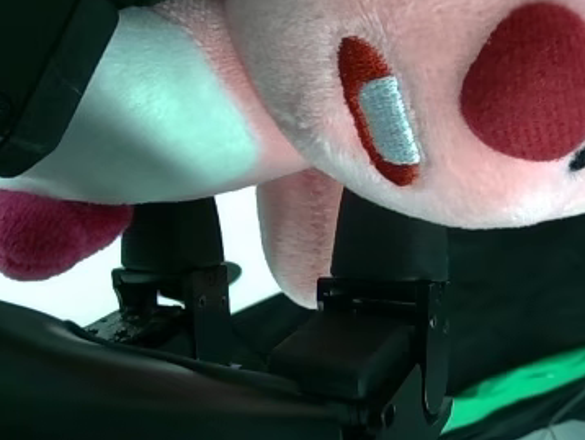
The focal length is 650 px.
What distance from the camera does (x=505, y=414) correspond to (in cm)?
87.8

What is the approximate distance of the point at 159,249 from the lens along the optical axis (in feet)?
0.47

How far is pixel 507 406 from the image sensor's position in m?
0.85

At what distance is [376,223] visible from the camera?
0.13m
